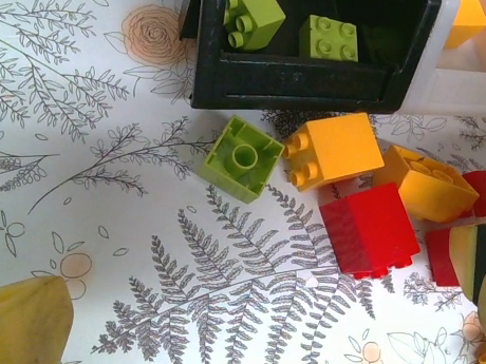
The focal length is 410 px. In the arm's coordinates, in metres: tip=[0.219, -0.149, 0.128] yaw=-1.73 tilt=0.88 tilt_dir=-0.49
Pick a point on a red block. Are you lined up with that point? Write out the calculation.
Red block: at (370, 230)
Going straight down, the gripper lands at: (185, 297)
Offset right in the picture: about 0.084 m
Offset up in the picture: about 0.030 m
Picture right, in the arm's axes = (cos(yaw), sin(yaw)) = (cos(-1.73), sin(-1.73)) = (-0.159, -0.987)
Picture up, in the arm's axes = (-sin(yaw), cos(yaw)) = (0.987, -0.159)
Move = offset right * picture right + offset up * picture up = 0.084 * (-0.159, -0.987) + 0.030 * (0.987, -0.159) = (0.016, -0.088) m
Target = tip + move = (0.219, -0.149) + (0.016, -0.088) = (0.235, -0.237) m
Distance to move = sqrt(0.016^2 + (-0.088)^2) = 0.089 m
Lined up (within 0.02 m)? 0.089 >= 0.02, so no
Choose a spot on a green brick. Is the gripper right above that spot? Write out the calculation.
Green brick: at (255, 15)
Going straight down, the gripper lands at: (185, 297)
Offset right in the picture: about 0.023 m
Offset up in the picture: about 0.140 m
Picture right, in the arm's axes = (cos(yaw), sin(yaw)) = (cos(-1.73), sin(-1.73)) = (-0.159, -0.987)
Picture up, in the arm's axes = (-sin(yaw), cos(yaw)) = (0.987, -0.159)
Move = offset right * picture right + offset up * picture up = 0.023 * (-0.159, -0.987) + 0.140 * (0.987, -0.159) = (0.135, -0.045) m
Target = tip + move = (0.219, -0.149) + (0.135, -0.045) = (0.354, -0.194) m
Distance to move = sqrt(0.135^2 + (-0.045)^2) = 0.142 m
Lined up (within 0.02 m)? 0.142 >= 0.02, so no
